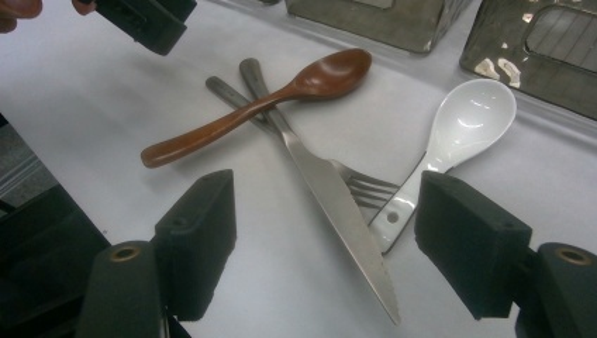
**Question:** Distance from the point at (304, 307) to the point at (492, 268)? Use cm. Use a full sentence.
**Answer:** The real-world distance between the point at (492, 268) and the point at (304, 307) is approximately 11.2 cm.

**Question:** what is distance of the point at (120, 48) to the camera
Use cm. Use a full sentence.
**Answer:** The point at (120, 48) has a depth from the camera of 31.3 cm.

**Question:** Compare the depth of the point at (304, 307) and the point at (117, 213); which is closer to the camera? Use a full sentence.
**Answer:** For the point at (304, 307) versus the point at (117, 213), closer to the camera is the point at (304, 307).

**Question:** What depth does the camera see the point at (492, 268) at? Use cm. Use a full sentence.
**Answer:** The range from the camera to the point at (492, 268) is 6.8 cm.

**Question:** What's the z-distance of the point at (151, 180) from the camera? Use cm. Use a full sentence.
**Answer:** Measured from the camera, the point at (151, 180) is 21.6 cm away.

**Question:** How far into the scene is the point at (520, 295), counting from the camera? Use cm. Use a full sentence.
**Answer:** The estimated depth of the point at (520, 295) from the camera is 6.6 cm.

